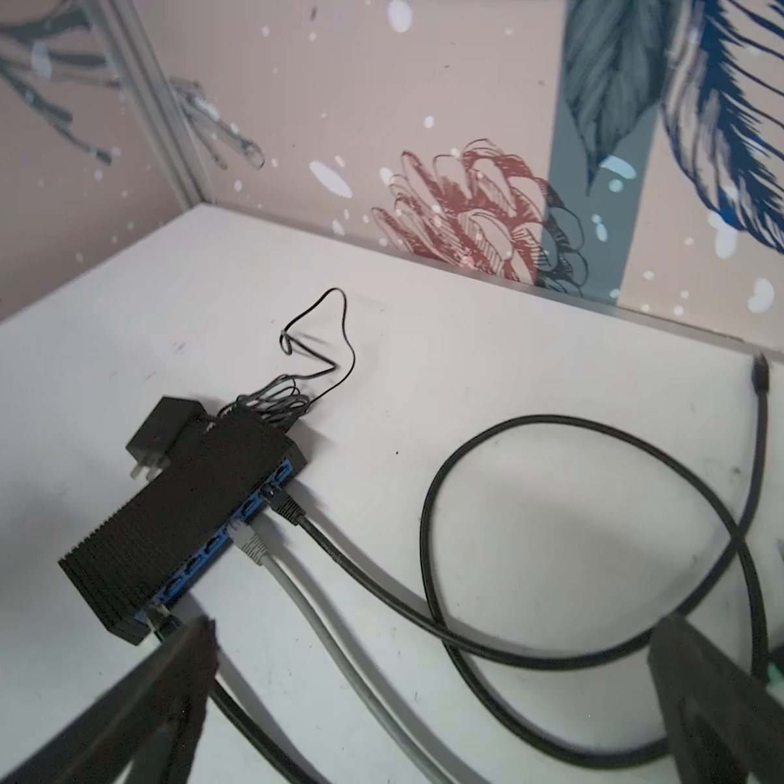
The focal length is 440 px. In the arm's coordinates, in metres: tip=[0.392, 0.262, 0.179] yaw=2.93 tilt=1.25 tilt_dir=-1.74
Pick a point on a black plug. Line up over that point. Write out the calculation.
Black plug: pixel (179, 420)
Where the gripper would land: (471, 754)
Offset right in the picture ≈ -0.213 m
Offset up in the picture ≈ 0.193 m
Picture right, in the arm's axes = (cos(yaw), sin(yaw)) = (cos(2.93), sin(2.93)) = (-0.978, 0.210)
Picture up, in the arm's axes = (-sin(yaw), cos(yaw)) = (-0.210, -0.978)
Move = offset right × picture right + offset up × picture up = -0.213 × (-0.978, 0.210) + 0.193 × (-0.210, -0.978) = (0.168, -0.233) m
New position = tip + move = (0.392, 0.262) + (0.168, -0.233) = (0.560, 0.029) m
Distance to move = √(0.168² + (-0.233)²) = 0.287 m
Already lined up (within 0.02 m)? 0.287 ≥ 0.02, so no
